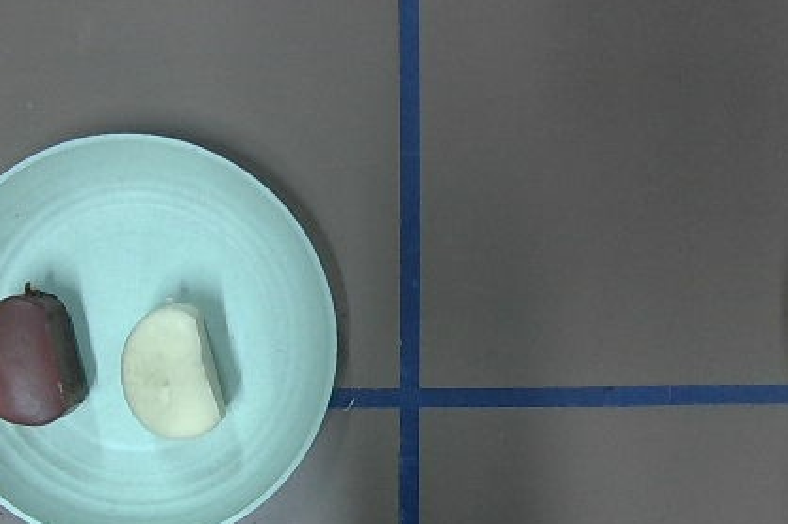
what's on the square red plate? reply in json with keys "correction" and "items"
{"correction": "the plate is round and light turquoise, not square and red", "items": ["a dark reddish-brown piece with a flat side", "a cream-coloured piece with a flat side"]}
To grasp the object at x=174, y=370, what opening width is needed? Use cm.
Somewhere near 4.3 cm.
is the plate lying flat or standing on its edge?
it's lying flat on the grey surface.
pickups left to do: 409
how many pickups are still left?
there are 409 pickups left to do.
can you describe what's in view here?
a pale turquoise plate sits at the left on a grey surface, holding a dark reddish piece and a cream-coloured piece that look like food or toy food. blue strips cross on the surface, and the right side is mostly empty.
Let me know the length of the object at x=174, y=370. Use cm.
I'd put the object at x=174, y=370 at 6.1 cm.
